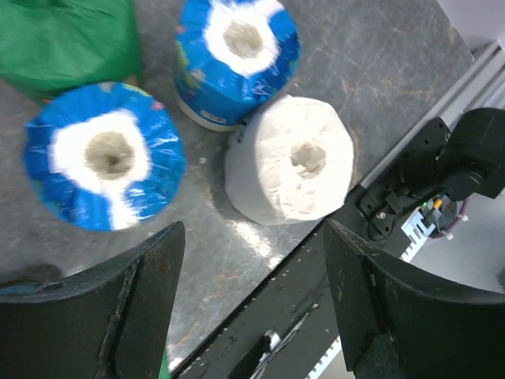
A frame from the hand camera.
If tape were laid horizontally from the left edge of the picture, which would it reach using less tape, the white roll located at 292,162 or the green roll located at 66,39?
the green roll

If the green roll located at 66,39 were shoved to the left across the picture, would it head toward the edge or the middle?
the edge

